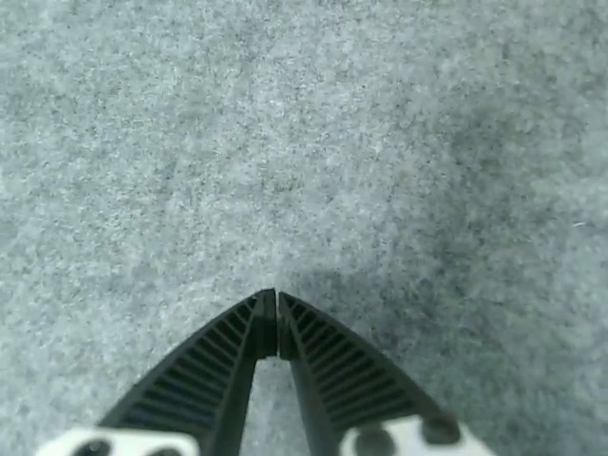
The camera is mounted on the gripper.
> Tell me how far into the scene the grey mat seen at 286,142 sits, measured from the camera. [centimeters] A rough figure will do. Don't use digits.
Sixteen centimetres
> Pixel 504,392 and pixel 20,114: how much farther off is the second one? [centimeters] A rough figure will do. Don't use digits.
Three centimetres
> What is the depth separation between pixel 323,437 and pixel 148,324, the farther of the two? [centimeters] A rough figure will do. Don't use digits.
Seven centimetres
> How far off is pixel 141,277 from whoever took this picture? [centimeters] A rough figure will do. Don't use digits.
Fifteen centimetres
